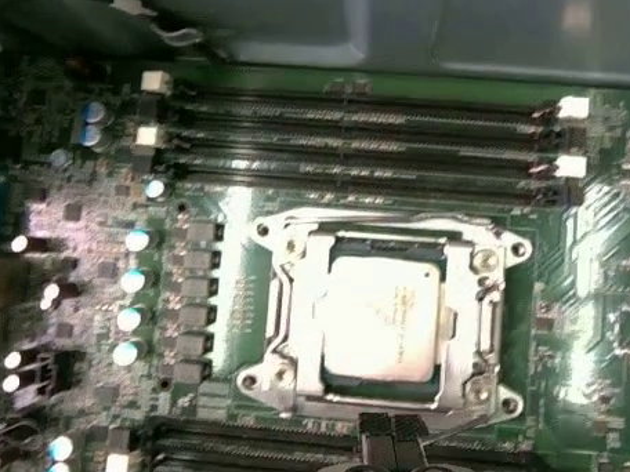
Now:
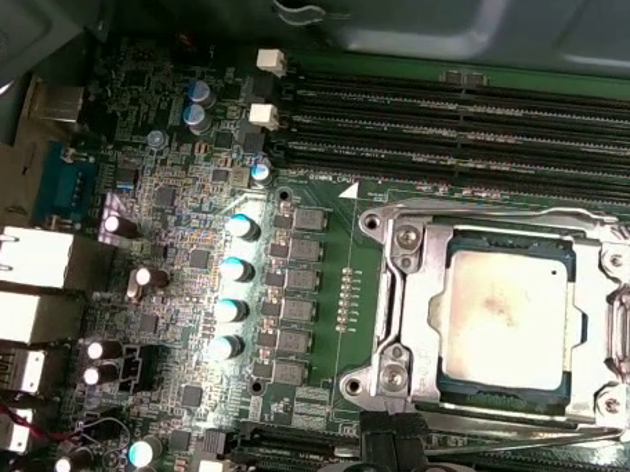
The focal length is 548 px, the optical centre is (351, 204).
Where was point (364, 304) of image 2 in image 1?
[257, 306]
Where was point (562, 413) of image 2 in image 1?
[434, 400]
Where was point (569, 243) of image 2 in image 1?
[444, 246]
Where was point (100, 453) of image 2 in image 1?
[27, 448]
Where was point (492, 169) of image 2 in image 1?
[375, 175]
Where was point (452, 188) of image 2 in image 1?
[337, 195]
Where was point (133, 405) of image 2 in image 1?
[55, 404]
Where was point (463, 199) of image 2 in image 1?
[348, 205]
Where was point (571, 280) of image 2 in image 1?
[442, 281]
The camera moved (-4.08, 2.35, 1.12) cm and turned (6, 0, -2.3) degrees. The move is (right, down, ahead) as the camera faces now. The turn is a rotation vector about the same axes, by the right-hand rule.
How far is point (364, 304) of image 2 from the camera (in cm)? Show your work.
In image 1: (257, 306)
Lens distortion: small
With the camera's turn undone = (257, 306) rotated by (-6, 0, 2.3) degrees = (249, 363)
Shift in x = 249 - 364 = -115 px
Pixels from centre = 249 - 351 = -102 px
Depth = (focal length * move right - pixels from centre * move ahead) / shift = (548 * (-4.08) - (-102) * 1.12) / (-115) = (-2235.84 - (-114.24)) / (-115) = -2121.6 / (-115) = 18.4 cm
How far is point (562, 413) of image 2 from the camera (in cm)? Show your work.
In image 1: (434, 400)
Lens distortion: small
With the camera's turn undone = (434, 400) rotated by (-6, 0, 2.3) degrees = (428, 471)
Shift in x = 428 - 562 = -134 px
Pixels from centre = 428 - 351 = 77 px
Depth = (focal length * move right - pixels from centre * move ahead) / shift = (548 * (-4.08) - 77 * 1.12) / (-134) = (-2235.84 - 86.24) / (-134) = -2322.08 / (-134) = 17.3 cm
